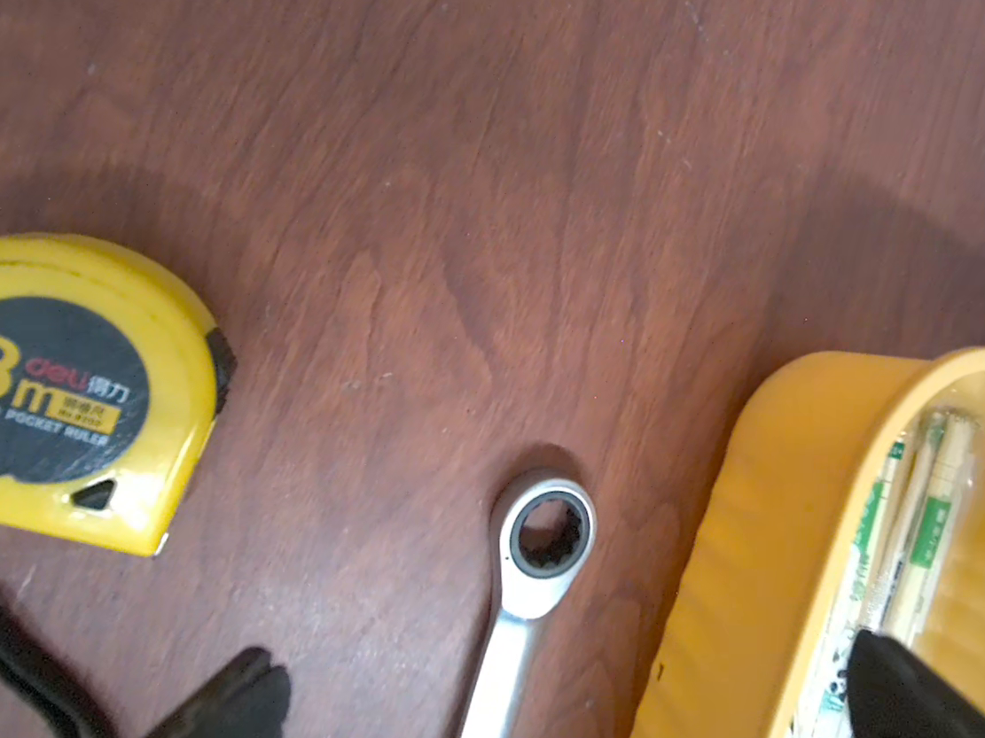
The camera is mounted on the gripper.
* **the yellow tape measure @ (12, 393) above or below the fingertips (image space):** above
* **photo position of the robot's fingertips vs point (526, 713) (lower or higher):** higher
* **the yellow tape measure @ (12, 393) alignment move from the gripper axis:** left: 10.6 cm; up: 2.5 cm
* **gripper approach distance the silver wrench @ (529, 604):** 6.0 cm
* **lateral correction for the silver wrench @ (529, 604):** left
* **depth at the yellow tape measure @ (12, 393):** 11.1 cm
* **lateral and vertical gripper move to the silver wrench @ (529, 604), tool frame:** left: 1.4 cm; down: 6.5 cm
